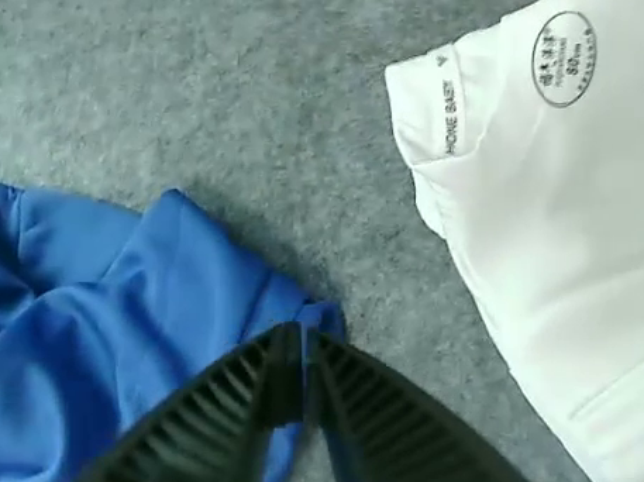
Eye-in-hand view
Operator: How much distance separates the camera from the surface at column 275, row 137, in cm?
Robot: 28.0
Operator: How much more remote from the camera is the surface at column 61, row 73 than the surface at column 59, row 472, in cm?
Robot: 9.7
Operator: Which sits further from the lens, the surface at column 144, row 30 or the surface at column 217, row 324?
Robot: surface at column 144, row 30
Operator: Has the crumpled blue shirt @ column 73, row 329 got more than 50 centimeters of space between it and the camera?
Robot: Nope.
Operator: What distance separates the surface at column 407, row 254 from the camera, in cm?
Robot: 25.7
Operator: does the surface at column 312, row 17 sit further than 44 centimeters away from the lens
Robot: Nope.
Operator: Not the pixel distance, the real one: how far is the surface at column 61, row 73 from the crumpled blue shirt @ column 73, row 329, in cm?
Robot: 13.6
